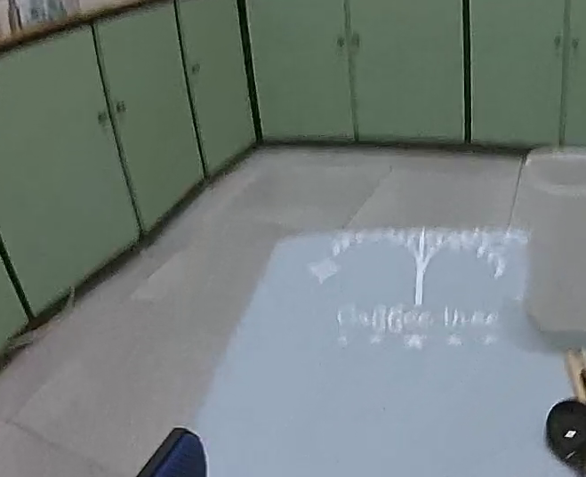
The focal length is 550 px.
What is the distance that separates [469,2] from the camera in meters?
1.768

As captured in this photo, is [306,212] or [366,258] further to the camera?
[306,212]

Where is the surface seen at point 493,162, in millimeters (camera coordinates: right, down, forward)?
(757, -299, 1970)

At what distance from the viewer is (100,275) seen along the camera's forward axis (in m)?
1.681

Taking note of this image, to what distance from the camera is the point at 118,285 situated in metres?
1.603

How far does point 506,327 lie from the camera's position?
1.286ft

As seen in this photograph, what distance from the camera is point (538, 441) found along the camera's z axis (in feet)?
0.965

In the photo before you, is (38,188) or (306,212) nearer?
(38,188)

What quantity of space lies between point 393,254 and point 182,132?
61.52 inches

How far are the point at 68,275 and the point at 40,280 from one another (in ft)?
0.341

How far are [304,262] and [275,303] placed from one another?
0.065m

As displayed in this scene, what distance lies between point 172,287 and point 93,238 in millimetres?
301

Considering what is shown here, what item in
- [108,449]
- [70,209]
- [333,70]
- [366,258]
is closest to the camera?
[366,258]

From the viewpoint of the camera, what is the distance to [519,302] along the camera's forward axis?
1.369 feet

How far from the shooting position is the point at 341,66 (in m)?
2.119

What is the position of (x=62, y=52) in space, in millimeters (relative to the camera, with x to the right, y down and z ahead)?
(-671, -514, 1382)

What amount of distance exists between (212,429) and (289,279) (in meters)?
0.180

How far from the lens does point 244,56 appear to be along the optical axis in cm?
226.2

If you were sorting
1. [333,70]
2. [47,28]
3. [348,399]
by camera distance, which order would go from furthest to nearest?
[333,70], [47,28], [348,399]

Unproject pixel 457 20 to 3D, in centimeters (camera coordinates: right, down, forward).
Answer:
(56.5, -81.0, 182.2)

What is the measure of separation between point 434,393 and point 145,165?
1.562 meters

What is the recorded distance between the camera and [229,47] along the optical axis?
2157 millimetres

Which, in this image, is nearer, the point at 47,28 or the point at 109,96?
the point at 47,28
